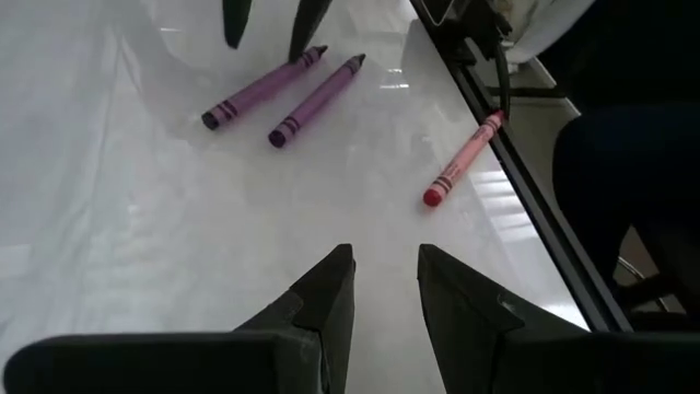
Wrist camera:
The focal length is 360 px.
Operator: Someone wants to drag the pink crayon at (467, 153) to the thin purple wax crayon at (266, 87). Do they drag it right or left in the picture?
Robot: left
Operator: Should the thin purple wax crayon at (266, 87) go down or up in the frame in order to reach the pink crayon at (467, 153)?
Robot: down
